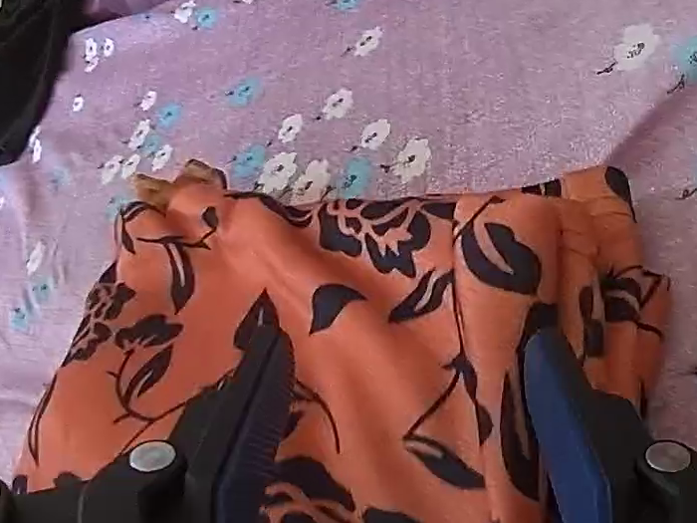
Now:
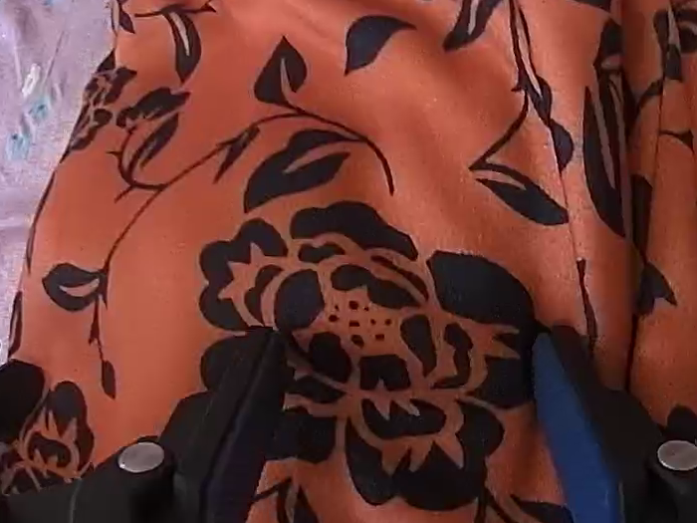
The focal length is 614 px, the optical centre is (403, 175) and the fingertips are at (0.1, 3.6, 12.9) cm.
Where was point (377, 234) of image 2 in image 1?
[323, 487]
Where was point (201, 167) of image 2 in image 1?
[186, 407]
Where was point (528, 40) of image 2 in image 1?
[462, 321]
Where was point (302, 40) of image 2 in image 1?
[277, 295]
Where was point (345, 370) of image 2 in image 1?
out of view
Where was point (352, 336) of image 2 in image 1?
out of view
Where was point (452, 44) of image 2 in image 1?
[396, 318]
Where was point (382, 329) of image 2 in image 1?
out of view
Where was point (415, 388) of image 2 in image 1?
out of view
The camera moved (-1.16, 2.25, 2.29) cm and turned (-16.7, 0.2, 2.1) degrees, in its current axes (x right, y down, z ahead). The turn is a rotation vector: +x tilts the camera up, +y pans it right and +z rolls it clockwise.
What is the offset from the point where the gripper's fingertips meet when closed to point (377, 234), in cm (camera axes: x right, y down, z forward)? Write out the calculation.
In image 1: (323, 487)
Lens distortion: too large to triangulate
Depth by eye ≈ 13.1 cm
Right of the camera = (x - centre x) · depth / focal length = (377 - 403) · 13.1 / 614 = -0.6 cm
Down from the camera = (y - centre y) · depth / focal length = (234 - 175) · 13.1 / 614 = 1.3 cm
Offset = (right, down, depth) - fingertips = (-0.6, 1.3, 13.1) - (0.1, 3.6, 12.9) = (-0.7, -2.3, 0.2) cm
Between the fingers? no
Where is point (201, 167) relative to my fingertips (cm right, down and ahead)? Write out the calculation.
In image 1: (186, 407)
Lens distortion: too large to triangulate
Depth by eye ≈ 15.7 cm
Right of the camera ≈ -5.4 cm
Down from the camera ≈ -0.2 cm
Offset = (right, down, depth) - fingertips = (-5.4, -0.2, 15.7) - (0.1, 3.6, 12.9) = (-5.5, -3.8, 2.8) cm
Between the fingers? no
